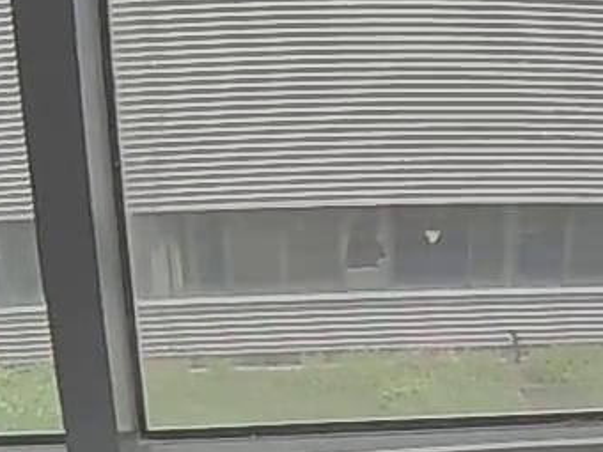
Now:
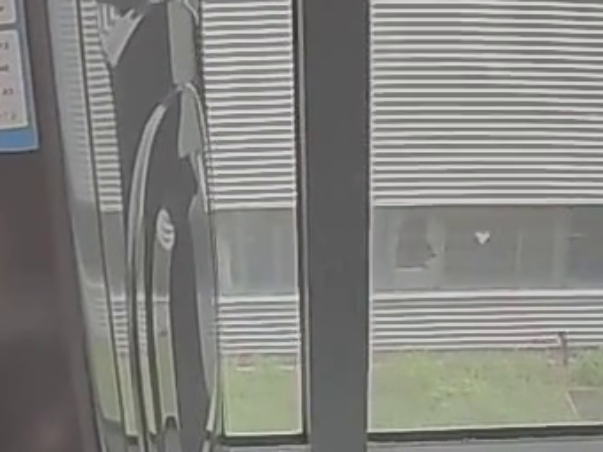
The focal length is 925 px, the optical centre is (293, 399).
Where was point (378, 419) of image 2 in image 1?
[160, 415]
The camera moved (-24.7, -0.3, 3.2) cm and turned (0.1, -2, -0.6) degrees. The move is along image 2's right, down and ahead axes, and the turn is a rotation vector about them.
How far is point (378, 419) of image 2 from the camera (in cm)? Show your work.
Same point in image 1: (160, 415)
Lens distortion: small
With the camera's turn undone = (160, 415) rotated by (-0.1, 2, 0.6) degrees = (193, 415)
Shift in x = 193 - 378 = -185 px
Pixels from centre = 193 - 293 = -100 px
Depth = (focal length * move right - pixels from centre * move ahead) / shift = (925 * (-24.7) - (-100) * 3.2) / (-185) = (-22847.5 - (-320)) / (-185) = -22527.5 / (-185) = 121.8 cm
